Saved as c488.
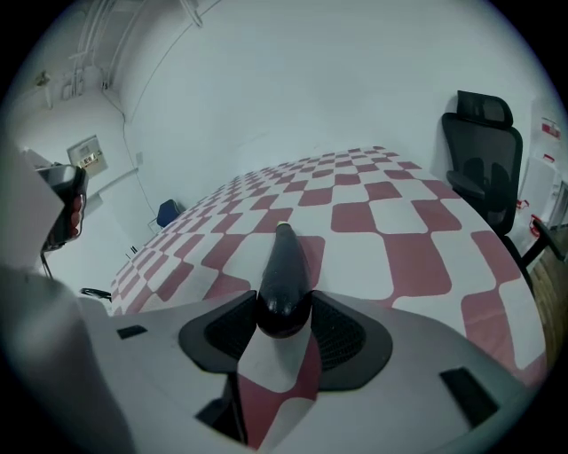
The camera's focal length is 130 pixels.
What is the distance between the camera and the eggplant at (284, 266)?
The camera is 11.5 centimetres from the eggplant at (284, 266).
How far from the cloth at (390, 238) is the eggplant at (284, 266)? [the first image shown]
About 14.7 centimetres.
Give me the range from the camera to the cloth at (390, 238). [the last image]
It's roughly 15.0 centimetres from the lens.
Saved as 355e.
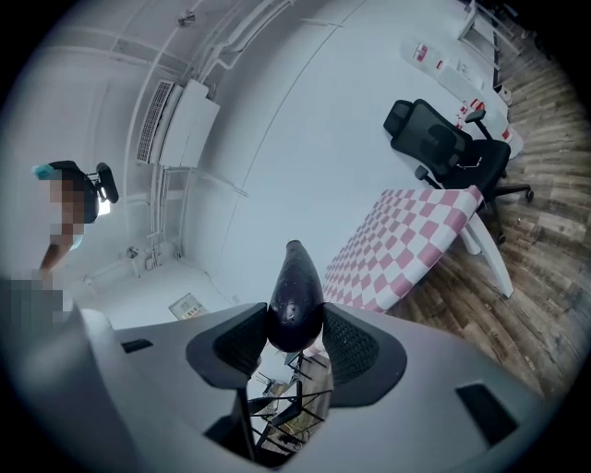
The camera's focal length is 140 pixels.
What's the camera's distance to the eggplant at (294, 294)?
About 10.2 centimetres.
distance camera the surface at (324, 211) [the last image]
I'd estimate 137.5 centimetres.
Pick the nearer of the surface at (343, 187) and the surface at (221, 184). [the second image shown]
The surface at (343, 187), I think.
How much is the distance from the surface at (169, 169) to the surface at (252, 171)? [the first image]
It comes to 113.0 centimetres.
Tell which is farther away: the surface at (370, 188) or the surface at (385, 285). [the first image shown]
The more distant is the surface at (370, 188).
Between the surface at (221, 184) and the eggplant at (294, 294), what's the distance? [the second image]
Roughly 193.7 centimetres.
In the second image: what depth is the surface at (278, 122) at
It's roughly 118.1 centimetres from the lens.
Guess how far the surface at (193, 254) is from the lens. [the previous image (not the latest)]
Maybe 25.7 centimetres.
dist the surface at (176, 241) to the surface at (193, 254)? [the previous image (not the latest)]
Around 16.6 centimetres.
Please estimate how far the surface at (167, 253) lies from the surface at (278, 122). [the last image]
I get 303.8 centimetres.
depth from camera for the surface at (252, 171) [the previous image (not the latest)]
Around 90.1 centimetres.
